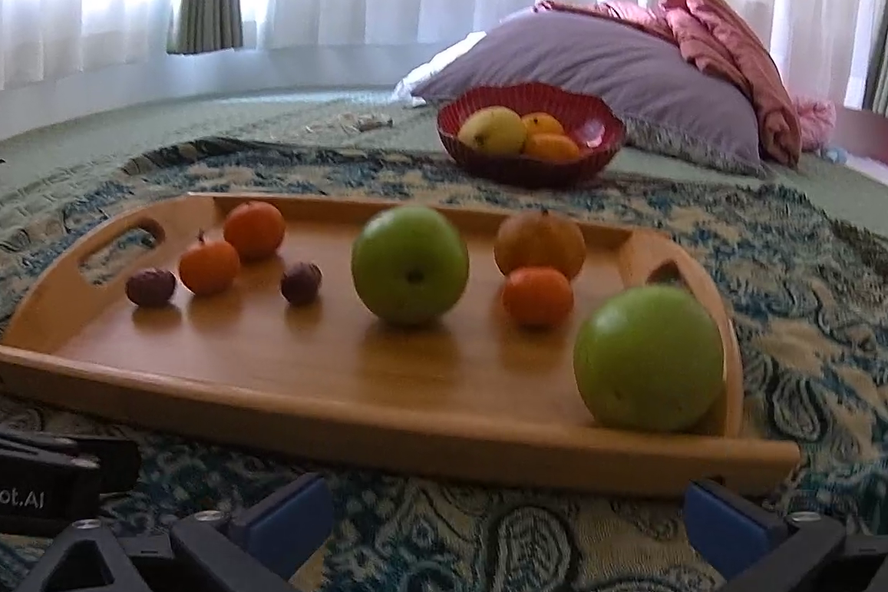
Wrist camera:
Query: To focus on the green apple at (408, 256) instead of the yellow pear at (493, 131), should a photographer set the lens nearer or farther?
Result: nearer
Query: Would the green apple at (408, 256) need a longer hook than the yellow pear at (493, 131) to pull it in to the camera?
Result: no
